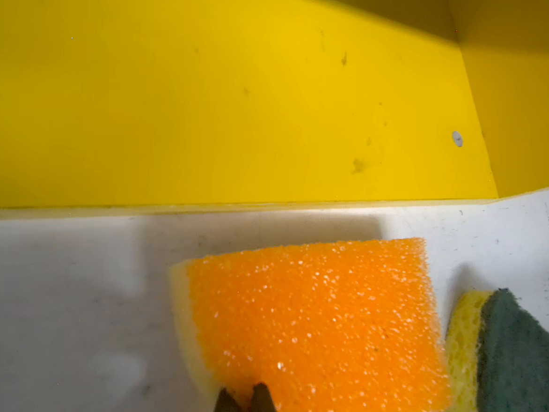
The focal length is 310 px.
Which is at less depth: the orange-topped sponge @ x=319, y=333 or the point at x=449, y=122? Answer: the orange-topped sponge @ x=319, y=333
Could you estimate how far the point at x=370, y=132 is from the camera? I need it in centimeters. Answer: approximately 16.6 cm
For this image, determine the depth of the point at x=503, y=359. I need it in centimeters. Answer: approximately 16.2 cm
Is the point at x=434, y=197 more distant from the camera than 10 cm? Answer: yes
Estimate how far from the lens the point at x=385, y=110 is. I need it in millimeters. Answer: approximately 175 mm
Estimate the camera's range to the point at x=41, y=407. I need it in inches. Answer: approximately 3.2 in
